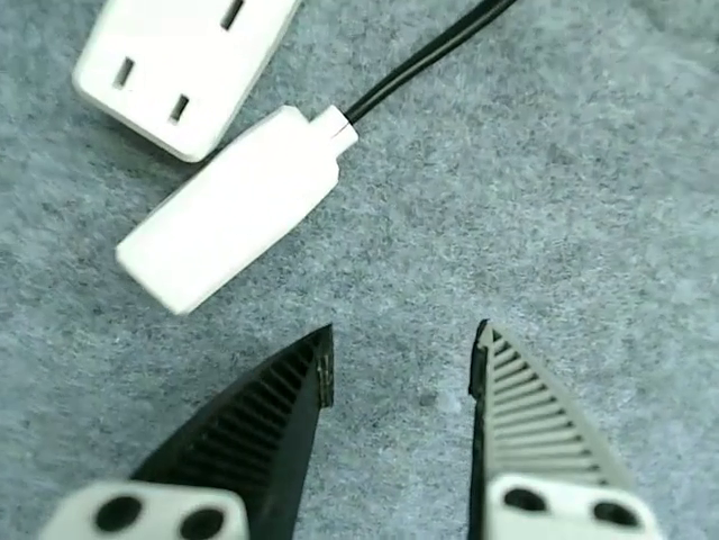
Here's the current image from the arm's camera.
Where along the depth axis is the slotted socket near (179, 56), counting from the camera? Roughly 9.8 centimeters
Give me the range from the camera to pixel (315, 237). Roughly 13.8 centimeters
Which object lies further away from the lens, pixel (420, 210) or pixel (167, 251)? Pixel (420, 210)
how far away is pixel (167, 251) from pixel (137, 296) Roughly 4.9 centimeters
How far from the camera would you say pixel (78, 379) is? Roughly 15.9 centimeters
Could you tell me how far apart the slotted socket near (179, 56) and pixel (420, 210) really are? Roughly 6.8 centimeters
